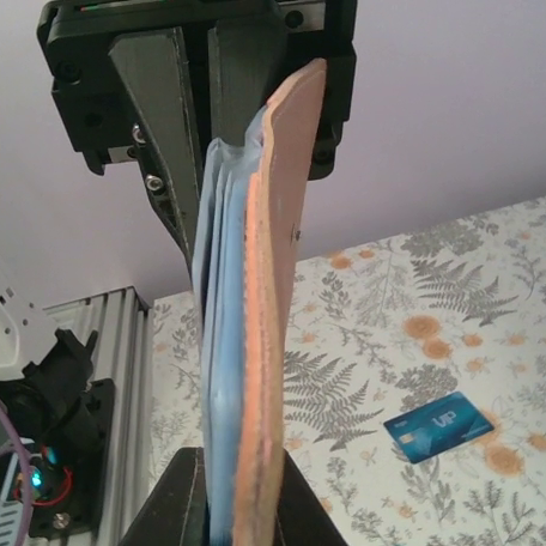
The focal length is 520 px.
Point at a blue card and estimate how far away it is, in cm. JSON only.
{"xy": [443, 424], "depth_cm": 48.3}
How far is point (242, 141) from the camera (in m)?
0.133
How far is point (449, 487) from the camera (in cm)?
43.3
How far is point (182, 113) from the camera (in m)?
0.138
